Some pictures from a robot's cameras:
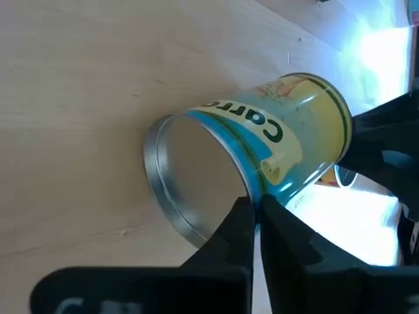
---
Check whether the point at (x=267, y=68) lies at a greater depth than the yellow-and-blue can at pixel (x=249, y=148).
yes
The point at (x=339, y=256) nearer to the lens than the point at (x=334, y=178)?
yes
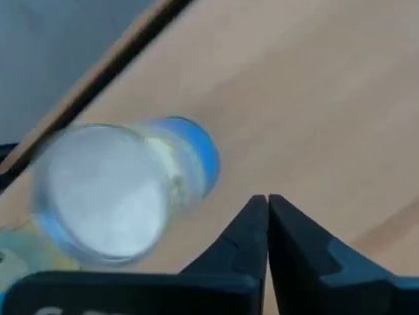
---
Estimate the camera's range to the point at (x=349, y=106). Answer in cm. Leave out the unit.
20.7
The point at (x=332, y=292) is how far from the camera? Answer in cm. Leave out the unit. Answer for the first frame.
4.3
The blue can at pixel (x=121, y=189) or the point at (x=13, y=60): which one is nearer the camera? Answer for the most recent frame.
blue can at pixel (x=121, y=189)
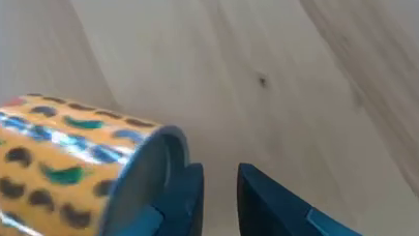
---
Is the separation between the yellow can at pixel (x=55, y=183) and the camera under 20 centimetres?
yes
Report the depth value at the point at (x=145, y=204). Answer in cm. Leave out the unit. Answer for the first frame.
14.3
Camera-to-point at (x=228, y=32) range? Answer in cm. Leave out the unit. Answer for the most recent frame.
14.8
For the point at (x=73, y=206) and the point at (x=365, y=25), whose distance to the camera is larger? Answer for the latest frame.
point at (x=365, y=25)
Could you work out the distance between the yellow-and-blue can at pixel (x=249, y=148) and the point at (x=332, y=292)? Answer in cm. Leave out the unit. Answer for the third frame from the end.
6.7
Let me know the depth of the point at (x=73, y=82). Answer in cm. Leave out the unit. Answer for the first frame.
11.7
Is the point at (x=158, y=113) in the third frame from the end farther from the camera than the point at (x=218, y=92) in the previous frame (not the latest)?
no
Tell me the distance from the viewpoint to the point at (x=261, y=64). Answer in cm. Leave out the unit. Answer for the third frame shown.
14.5
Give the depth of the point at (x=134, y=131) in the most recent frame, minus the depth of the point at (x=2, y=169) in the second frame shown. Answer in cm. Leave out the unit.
-22.6
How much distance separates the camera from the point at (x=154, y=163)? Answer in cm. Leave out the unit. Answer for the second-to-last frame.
15.9
